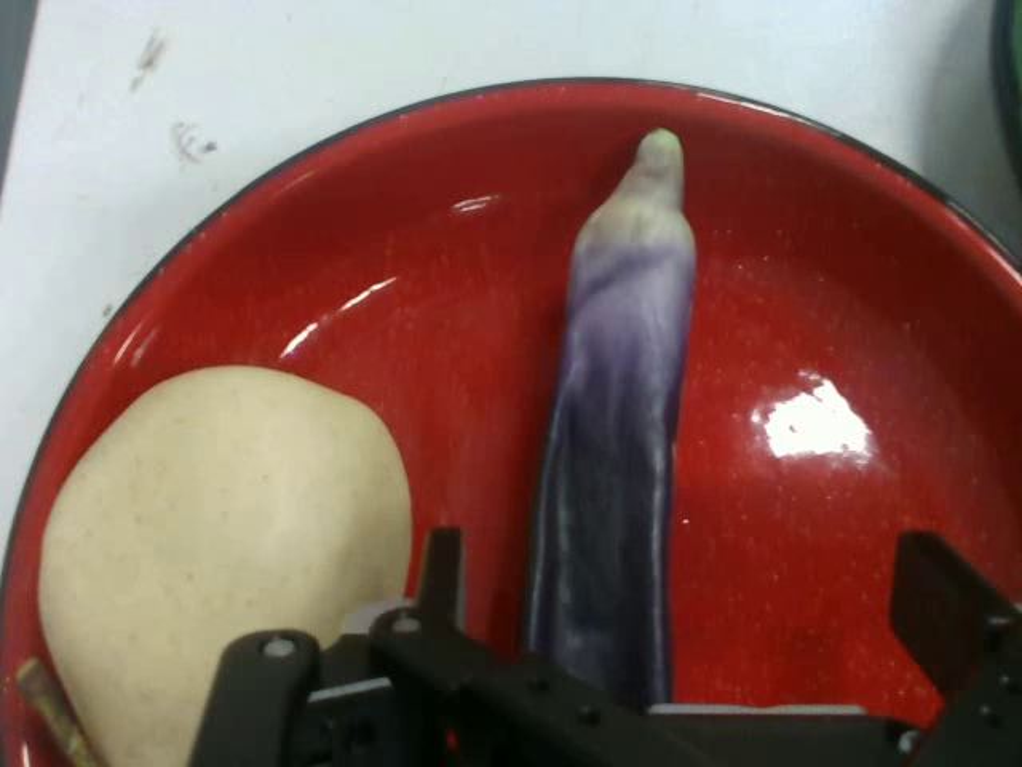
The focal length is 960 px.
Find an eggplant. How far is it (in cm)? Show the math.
Location: (598, 611)
Opposite edges: (552, 413), (678, 421)
Apparent size = √((678 − 552)² + (421 − 413)²) = 126 px
Real size ≈ 2.8 cm
Depth = focal length × real size / apparent size = 960 × 2.8 / 126 = 21.3 cm
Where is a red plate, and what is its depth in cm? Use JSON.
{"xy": [388, 270], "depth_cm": 25.7}
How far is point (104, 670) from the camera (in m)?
0.173
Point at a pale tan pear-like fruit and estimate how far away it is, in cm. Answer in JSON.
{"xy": [240, 504], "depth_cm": 17.8}
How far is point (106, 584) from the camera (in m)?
0.176
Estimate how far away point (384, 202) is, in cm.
24.9
